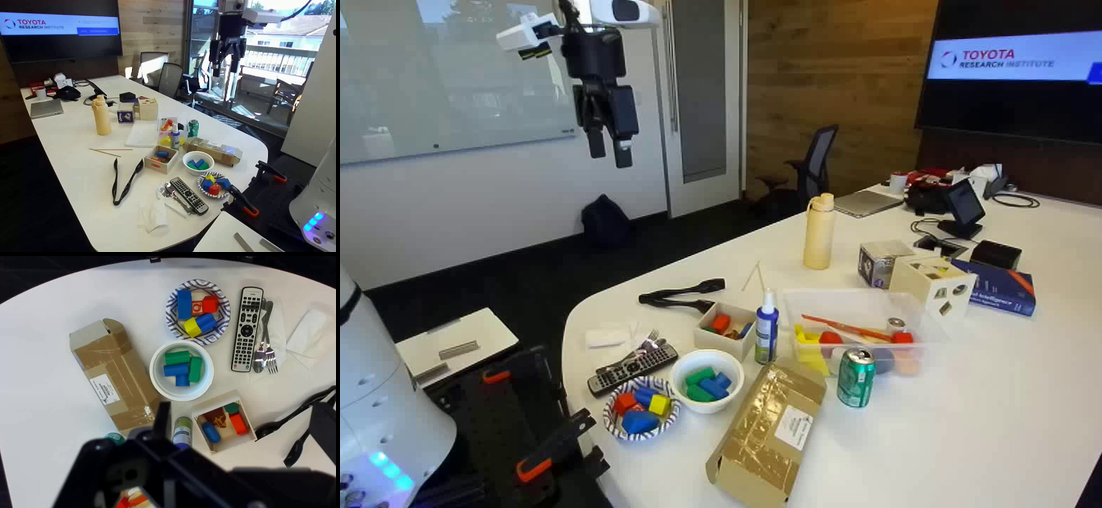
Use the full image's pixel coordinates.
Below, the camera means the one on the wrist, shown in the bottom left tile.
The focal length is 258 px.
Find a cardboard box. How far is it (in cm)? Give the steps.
Position in the image: (115, 374)
Endpoints: (90, 325), (143, 425)
Size in pixels = √((143 − 90)² + (425 − 325)²) = 113 px
Actual size ≈ 27.2 cm
Depth = focal length × actual size ÷ size in pixels = 258 × 27.2 ÷ 113 = 62.1 cm
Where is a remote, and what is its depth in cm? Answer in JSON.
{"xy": [247, 328], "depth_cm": 64.0}
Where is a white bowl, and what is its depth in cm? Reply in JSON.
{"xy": [175, 390], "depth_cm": 66.7}
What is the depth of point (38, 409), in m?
0.731
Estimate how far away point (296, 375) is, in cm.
69.5
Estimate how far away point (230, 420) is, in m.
0.720
